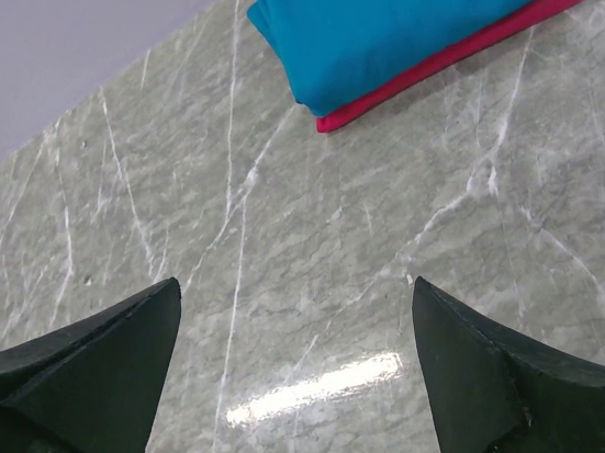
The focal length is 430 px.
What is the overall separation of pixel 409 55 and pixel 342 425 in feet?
0.89

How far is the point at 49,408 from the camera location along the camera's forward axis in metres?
0.08

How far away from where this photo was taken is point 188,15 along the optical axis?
554 millimetres

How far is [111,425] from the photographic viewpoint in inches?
3.91

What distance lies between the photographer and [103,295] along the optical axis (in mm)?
468

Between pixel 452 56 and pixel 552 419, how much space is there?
33.2cm

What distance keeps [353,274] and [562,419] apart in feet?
0.91

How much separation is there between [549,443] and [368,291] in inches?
10.39

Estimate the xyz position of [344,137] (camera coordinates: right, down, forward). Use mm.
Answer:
(37, -78, 381)

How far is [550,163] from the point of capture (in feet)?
0.96

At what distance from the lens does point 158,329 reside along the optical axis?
0.13 metres

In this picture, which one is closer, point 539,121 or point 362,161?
point 539,121

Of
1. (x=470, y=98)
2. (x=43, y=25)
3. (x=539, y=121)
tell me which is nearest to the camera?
(x=539, y=121)

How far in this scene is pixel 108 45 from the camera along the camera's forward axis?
0.57m

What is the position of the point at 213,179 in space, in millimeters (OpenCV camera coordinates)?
(-90, -48, 442)

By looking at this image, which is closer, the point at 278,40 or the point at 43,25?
the point at 278,40

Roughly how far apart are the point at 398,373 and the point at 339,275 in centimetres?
8.6

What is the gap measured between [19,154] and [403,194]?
611mm

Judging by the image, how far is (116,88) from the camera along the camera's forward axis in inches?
23.09

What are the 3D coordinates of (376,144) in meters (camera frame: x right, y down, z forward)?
(0.062, -0.069, 0.364)

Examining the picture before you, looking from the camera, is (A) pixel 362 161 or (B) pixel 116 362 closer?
(B) pixel 116 362

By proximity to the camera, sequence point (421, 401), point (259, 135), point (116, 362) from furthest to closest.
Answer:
point (259, 135), point (421, 401), point (116, 362)

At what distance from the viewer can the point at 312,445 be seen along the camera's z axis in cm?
30.7
